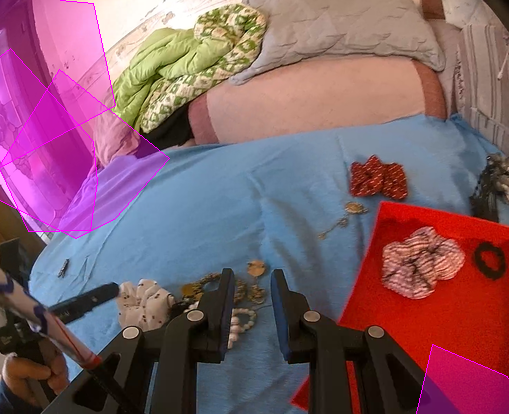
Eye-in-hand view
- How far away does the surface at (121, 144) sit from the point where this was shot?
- about 651 millimetres
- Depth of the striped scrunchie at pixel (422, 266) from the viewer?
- about 147 millimetres
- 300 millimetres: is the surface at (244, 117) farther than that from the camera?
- yes
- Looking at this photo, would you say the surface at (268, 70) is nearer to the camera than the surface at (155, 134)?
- yes
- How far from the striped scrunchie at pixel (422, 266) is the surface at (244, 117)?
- about 542 millimetres
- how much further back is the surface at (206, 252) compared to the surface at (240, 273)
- about 42 millimetres
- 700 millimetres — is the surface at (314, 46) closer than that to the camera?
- yes
